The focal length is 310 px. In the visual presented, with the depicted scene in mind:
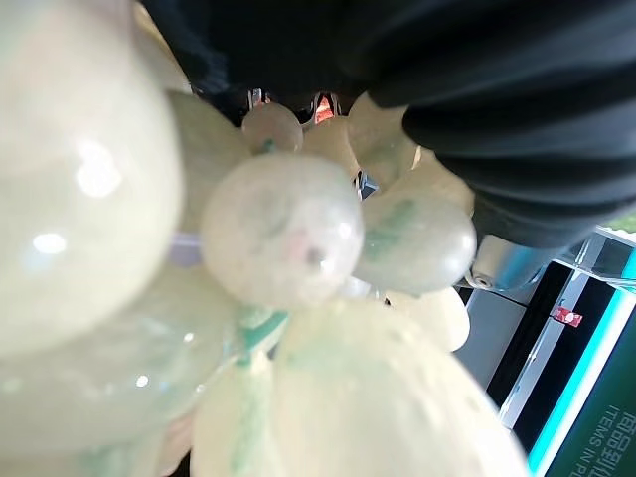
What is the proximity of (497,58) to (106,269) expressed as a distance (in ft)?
0.23

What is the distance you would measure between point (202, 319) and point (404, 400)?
0.154 ft

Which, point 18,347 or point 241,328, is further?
point 241,328

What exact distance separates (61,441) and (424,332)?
0.08 metres

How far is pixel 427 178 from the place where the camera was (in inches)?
3.00

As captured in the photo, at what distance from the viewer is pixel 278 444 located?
69 millimetres

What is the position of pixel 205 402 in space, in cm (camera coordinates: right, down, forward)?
(-2.8, 3.4, 7.3)

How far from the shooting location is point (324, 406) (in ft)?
0.23

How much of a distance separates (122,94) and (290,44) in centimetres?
3.3

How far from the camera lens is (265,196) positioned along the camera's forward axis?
6.6 centimetres

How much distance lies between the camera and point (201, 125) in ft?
0.22

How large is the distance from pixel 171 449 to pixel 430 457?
0.186 feet

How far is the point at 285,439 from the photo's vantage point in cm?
6.9

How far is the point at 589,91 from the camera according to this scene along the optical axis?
0.127 feet

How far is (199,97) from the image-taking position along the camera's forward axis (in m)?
0.08

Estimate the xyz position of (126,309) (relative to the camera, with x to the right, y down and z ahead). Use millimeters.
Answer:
(-38, 10, 60)

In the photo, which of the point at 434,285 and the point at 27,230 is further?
the point at 434,285

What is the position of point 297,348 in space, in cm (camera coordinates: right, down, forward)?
(-0.7, 2.2, 7.5)

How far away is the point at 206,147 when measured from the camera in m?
0.07
